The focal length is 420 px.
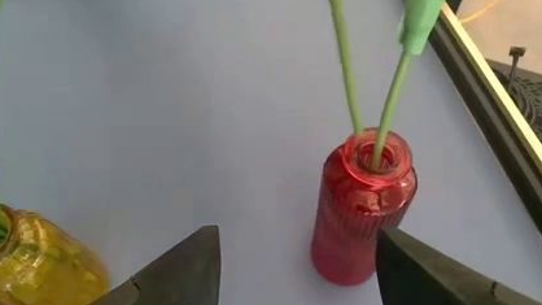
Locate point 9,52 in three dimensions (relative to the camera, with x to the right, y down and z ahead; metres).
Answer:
(-0.300, -0.114, 0.477)

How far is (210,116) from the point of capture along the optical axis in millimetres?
416

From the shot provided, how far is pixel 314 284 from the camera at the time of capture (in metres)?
0.314

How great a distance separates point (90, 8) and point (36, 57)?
98 millimetres

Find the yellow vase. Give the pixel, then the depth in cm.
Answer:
(36, 269), 22.6 cm

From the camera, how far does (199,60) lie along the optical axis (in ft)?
1.527

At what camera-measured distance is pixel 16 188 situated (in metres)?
0.367

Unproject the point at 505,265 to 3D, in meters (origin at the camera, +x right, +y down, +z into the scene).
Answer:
(0.179, 0.087, 0.321)

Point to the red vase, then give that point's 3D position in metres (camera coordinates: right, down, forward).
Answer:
(359, 213), at (0.047, 0.033, 0.225)

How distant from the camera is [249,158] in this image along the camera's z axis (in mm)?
385

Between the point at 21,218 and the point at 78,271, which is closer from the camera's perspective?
the point at 21,218

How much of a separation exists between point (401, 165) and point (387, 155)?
0.010m

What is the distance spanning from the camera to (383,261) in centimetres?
10.1

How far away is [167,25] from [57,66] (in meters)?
0.133

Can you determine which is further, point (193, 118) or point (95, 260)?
point (193, 118)

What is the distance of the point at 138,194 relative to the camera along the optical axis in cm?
36.3

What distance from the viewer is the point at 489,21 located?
1.965m

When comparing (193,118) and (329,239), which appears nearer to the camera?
(329,239)

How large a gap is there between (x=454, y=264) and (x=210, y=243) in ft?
0.167
